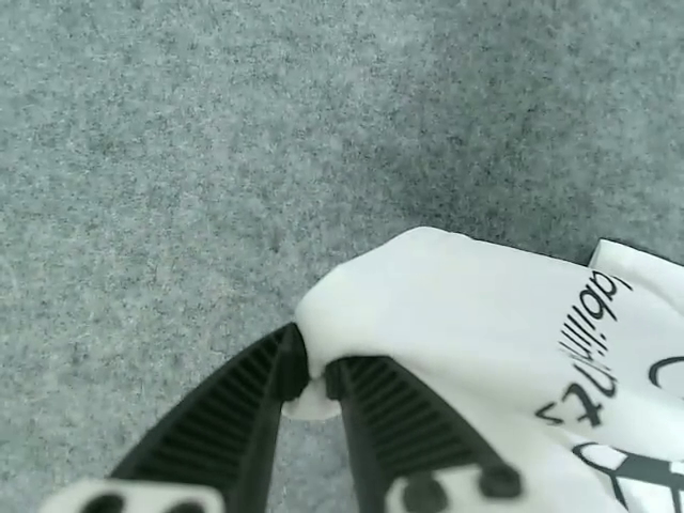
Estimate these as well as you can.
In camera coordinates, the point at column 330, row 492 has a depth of 23.1 centimeters.
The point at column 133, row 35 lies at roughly 21.9 centimeters from the camera.
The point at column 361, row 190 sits 22.6 centimeters from the camera.
